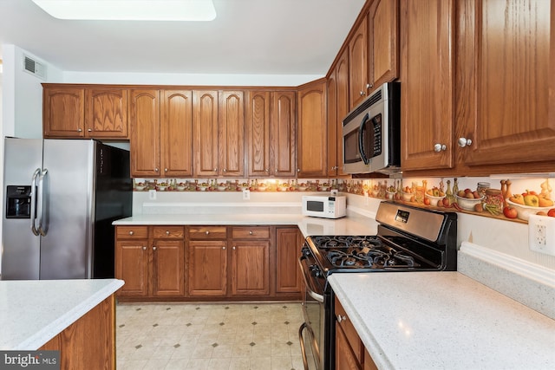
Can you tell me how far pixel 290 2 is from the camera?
193 centimetres

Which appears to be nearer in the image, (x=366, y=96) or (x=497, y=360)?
(x=497, y=360)

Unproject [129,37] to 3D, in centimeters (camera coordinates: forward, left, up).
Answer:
(240, 131, 130)

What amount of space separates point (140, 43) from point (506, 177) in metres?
2.88

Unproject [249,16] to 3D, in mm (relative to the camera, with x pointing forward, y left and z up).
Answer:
(2104, 218, 1302)

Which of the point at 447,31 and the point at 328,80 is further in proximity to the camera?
the point at 328,80

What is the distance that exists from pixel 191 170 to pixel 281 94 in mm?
1326

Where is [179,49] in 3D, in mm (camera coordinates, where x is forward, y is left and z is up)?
(2625, 950, 1306)

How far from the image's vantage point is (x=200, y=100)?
3.04m

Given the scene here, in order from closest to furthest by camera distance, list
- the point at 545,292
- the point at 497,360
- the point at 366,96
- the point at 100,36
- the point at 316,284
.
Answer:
1. the point at 497,360
2. the point at 545,292
3. the point at 316,284
4. the point at 366,96
5. the point at 100,36

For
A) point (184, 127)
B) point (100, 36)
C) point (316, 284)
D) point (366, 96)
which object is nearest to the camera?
point (316, 284)

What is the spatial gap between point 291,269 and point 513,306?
203 cm

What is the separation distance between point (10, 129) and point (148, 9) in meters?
1.91

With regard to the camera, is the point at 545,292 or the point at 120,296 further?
the point at 120,296

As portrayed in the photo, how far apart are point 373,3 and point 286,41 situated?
104 cm

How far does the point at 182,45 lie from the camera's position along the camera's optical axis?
254 cm

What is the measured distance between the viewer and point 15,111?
268 centimetres

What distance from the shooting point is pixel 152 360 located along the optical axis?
1932mm

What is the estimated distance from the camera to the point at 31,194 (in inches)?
93.4

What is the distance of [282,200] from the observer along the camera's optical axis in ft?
10.9

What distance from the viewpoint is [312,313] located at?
1.55 metres

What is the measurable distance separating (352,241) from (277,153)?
1.53 m

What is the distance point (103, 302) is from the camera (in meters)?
1.04
